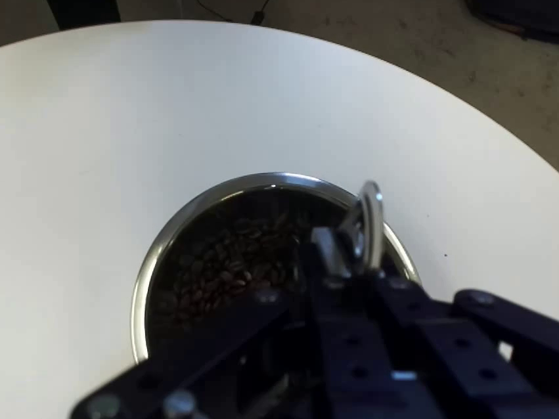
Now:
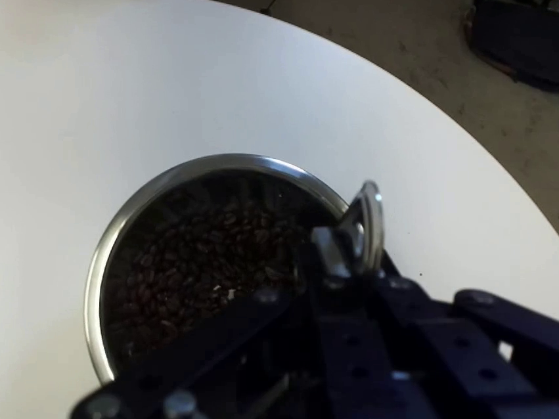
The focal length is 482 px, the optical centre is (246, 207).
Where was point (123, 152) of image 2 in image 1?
[139, 181]
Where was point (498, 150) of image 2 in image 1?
[517, 111]
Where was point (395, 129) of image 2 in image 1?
[401, 116]
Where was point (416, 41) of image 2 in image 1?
[415, 16]
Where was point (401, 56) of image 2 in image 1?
[402, 33]
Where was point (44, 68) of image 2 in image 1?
[54, 114]
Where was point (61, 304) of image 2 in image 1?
[102, 335]
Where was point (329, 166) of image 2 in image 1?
[340, 164]
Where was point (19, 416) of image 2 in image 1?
out of view
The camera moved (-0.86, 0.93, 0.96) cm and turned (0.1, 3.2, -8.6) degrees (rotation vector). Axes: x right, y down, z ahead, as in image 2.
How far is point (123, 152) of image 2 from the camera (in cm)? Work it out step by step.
Match in image 1: (139, 181)
Lens distortion: small
Without the rotation = (139, 181) rotated by (-0.1, -3.2, 8.6) degrees = (116, 164)
Disparity in y = 164 − 152 = 12 px
Pixels from centre = 164 − 207 = -43 px
Depth = (focal length × move down − pixels from centre × move ahead) ÷ disparity = (482 × 0.93 − (-43) × 0.96) ÷ 12 = (448.26 − (-41.28)) ÷ 12 = 489.54 ÷ 12 = 40.8 cm
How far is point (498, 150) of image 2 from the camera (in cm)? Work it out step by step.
Match in image 1: (517, 111)
Lens distortion: small
Without the rotation = (517, 111) rotated by (-0.1, -3.2, 8.6) degrees = (493, 153)
Disparity in x = 493 − 498 = -5 px, too small to triangulate
Depth by eye ≈ 137.8 cm
